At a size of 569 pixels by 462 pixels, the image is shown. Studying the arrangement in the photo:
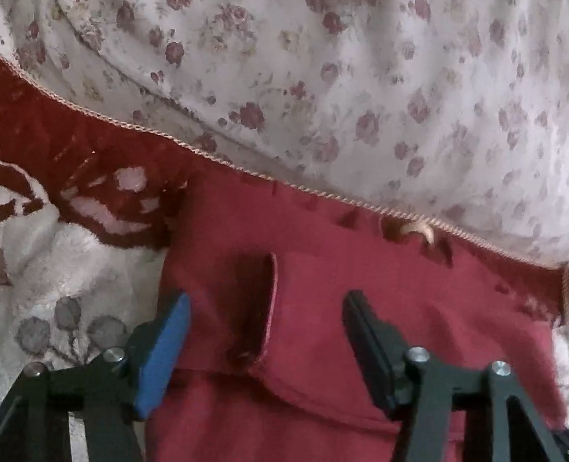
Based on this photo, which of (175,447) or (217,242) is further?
(217,242)

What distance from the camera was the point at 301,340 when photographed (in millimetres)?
148

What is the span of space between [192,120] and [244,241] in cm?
15.5

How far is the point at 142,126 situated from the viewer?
10.49 inches

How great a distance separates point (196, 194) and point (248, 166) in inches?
4.40

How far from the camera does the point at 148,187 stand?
222 millimetres

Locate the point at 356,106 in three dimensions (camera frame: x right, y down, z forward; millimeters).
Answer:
(69, -116, 257)

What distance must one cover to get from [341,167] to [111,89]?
0.249 m

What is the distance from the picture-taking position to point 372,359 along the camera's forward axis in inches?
3.28

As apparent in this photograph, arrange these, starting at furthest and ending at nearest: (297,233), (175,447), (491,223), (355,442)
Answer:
(491,223), (297,233), (355,442), (175,447)

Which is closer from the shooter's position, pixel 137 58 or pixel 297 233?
pixel 297 233

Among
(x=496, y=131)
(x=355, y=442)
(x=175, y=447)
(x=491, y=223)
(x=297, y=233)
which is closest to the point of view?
(x=175, y=447)

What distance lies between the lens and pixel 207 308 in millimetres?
144

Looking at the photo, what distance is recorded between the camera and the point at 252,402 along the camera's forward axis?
13.7cm

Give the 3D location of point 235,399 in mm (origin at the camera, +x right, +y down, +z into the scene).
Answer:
(-24, 88, 135)

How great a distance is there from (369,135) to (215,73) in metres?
0.157

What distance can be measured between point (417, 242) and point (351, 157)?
0.106m

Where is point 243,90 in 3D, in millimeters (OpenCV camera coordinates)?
(-36, -128, 246)

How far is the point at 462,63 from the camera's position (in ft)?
0.787

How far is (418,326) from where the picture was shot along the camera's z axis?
19.2 cm

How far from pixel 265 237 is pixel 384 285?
92 mm

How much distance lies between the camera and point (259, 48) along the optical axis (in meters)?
0.230

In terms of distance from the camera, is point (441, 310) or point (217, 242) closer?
point (217, 242)
